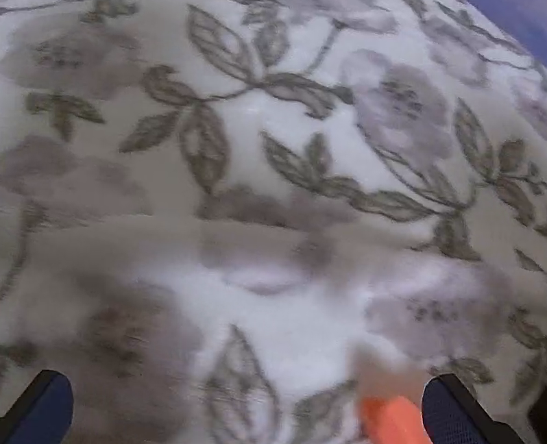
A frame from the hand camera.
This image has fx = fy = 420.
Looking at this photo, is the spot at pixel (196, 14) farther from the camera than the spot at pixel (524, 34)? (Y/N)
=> N.
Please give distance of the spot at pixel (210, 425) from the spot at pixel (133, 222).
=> 7.6 cm.
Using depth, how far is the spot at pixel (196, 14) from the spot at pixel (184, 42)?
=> 2.3 cm.
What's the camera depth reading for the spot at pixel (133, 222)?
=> 14.1 cm.
